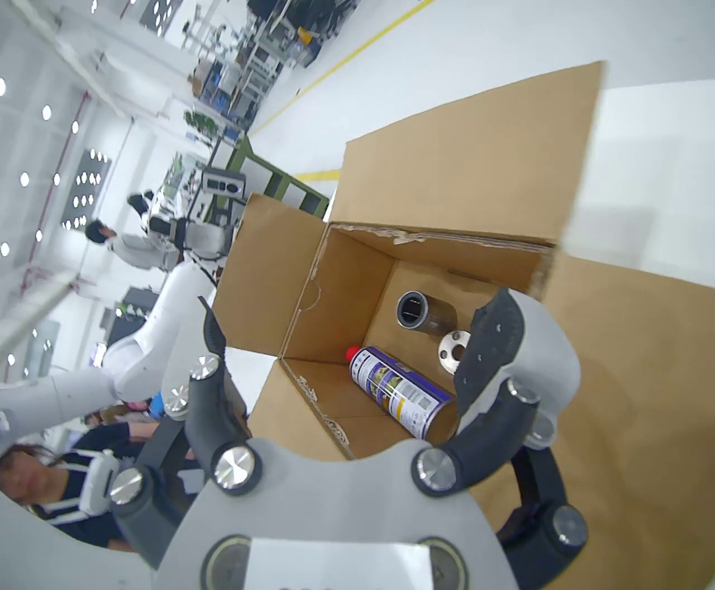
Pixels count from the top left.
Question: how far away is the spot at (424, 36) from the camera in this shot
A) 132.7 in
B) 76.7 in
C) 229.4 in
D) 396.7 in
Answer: B) 76.7 in

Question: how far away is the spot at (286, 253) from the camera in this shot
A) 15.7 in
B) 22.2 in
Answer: A) 15.7 in

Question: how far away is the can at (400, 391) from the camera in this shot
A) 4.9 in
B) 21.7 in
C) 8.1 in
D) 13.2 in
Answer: D) 13.2 in

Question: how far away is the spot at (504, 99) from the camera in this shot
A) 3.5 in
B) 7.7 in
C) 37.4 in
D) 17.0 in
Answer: B) 7.7 in

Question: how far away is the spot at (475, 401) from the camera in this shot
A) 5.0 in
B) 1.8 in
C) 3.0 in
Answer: C) 3.0 in

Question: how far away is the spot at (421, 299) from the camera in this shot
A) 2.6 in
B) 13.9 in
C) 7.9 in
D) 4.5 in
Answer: B) 13.9 in

